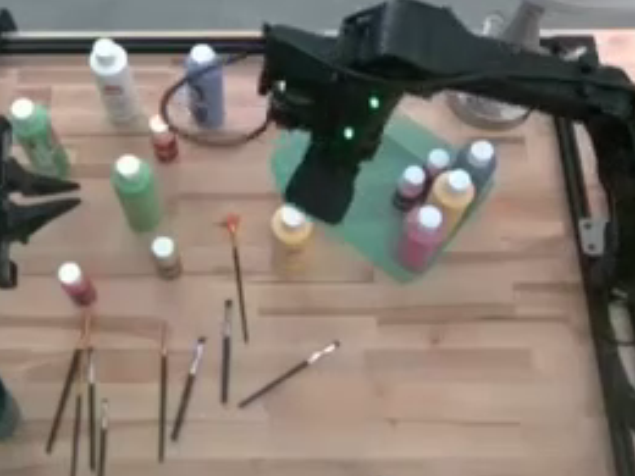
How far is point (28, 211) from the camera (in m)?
0.834
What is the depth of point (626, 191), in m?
0.716
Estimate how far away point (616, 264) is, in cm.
89.9
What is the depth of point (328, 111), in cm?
73.6
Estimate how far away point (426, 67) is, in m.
0.618
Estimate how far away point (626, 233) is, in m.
0.848
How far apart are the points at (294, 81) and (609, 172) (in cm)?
29.1
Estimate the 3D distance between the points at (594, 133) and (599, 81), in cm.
4.5
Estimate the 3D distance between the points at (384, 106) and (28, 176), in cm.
39.9
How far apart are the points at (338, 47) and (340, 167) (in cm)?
15.2
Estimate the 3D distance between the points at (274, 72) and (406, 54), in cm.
12.1
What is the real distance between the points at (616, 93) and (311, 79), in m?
0.255
